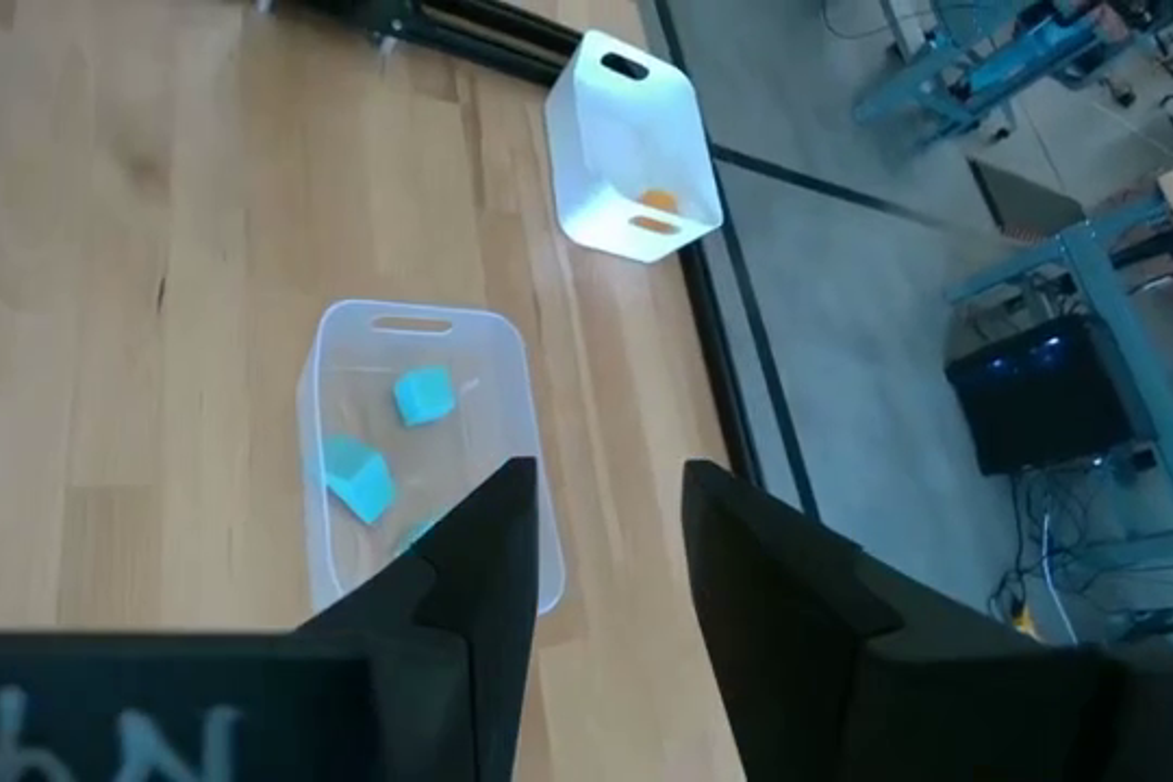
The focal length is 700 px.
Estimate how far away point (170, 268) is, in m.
0.454
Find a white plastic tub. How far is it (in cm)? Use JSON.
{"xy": [628, 142], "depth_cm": 75.2}
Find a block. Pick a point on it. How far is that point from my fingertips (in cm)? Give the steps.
Where the fingertips would meet: pixel (603, 504), depth ≈ 10.9 cm
Block: pixel (357, 470), depth ≈ 44.1 cm
Forward = object depth - fingertip depth = 44.1 - 10.9 = 33.2 cm
Right of the fingertips ≈ -12.2 cm
Down from the fingertips ≈ 3.5 cm
Straight-line distance = √(forward² + right² + down²) = √(33.2² + (-12.2)² + 3.5²) = 35.5 cm
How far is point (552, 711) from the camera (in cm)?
48.2
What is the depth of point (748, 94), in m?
2.808
